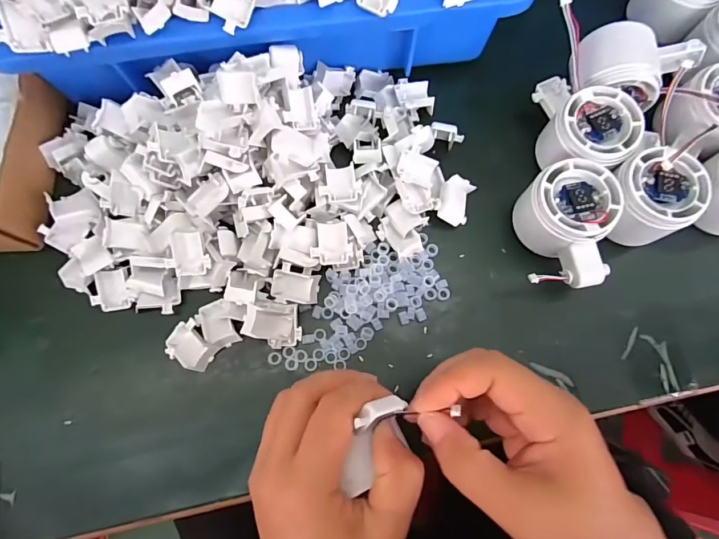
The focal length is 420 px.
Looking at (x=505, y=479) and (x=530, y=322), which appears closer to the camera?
(x=505, y=479)

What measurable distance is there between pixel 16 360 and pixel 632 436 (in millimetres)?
1044

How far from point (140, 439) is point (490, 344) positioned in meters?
0.254

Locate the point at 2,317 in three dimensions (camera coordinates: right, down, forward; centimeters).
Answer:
(-26.0, 3.5, 30.4)

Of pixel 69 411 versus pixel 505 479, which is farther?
pixel 69 411

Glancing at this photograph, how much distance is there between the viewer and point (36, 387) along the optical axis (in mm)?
291

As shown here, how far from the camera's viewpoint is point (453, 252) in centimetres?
31.8

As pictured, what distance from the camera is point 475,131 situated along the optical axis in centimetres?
35.2

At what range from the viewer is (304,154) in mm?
283

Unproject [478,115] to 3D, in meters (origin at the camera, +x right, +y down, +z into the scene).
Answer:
(0.102, -0.132, 0.359)

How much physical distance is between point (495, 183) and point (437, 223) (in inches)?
2.25

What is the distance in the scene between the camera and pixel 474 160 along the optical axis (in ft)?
1.103

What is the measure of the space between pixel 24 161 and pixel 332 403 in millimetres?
281

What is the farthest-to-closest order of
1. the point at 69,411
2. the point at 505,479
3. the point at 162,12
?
the point at 69,411 > the point at 162,12 > the point at 505,479

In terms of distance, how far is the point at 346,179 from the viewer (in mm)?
295

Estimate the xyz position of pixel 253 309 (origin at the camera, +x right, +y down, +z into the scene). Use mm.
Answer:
(-71, 27, 282)

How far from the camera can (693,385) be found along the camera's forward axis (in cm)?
29.3

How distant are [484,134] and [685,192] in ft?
0.478

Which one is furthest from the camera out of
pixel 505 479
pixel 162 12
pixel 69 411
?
pixel 69 411

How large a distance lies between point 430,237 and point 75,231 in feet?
0.859

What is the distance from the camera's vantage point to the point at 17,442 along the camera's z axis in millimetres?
280

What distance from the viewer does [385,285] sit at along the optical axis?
0.995 ft
